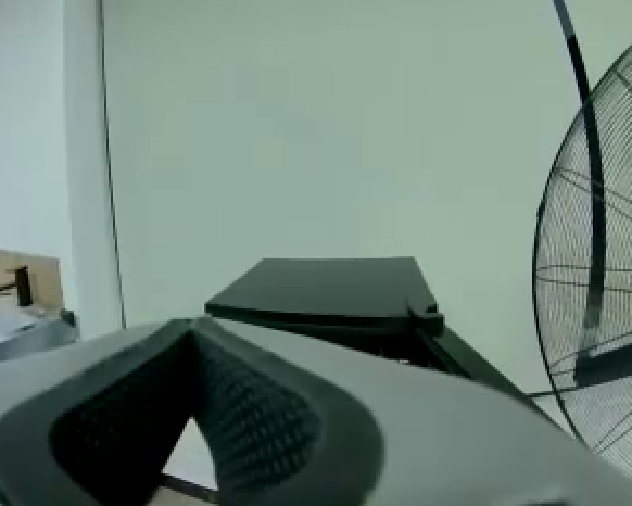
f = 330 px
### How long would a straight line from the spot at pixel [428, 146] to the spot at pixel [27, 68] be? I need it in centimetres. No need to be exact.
~167cm

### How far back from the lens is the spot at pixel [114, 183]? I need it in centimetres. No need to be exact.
~119cm

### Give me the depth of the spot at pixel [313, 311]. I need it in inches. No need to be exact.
~22in

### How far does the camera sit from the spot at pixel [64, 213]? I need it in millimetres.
~1016mm

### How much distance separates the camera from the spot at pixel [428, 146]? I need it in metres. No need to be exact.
~1.04m

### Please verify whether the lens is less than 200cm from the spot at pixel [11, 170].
Yes

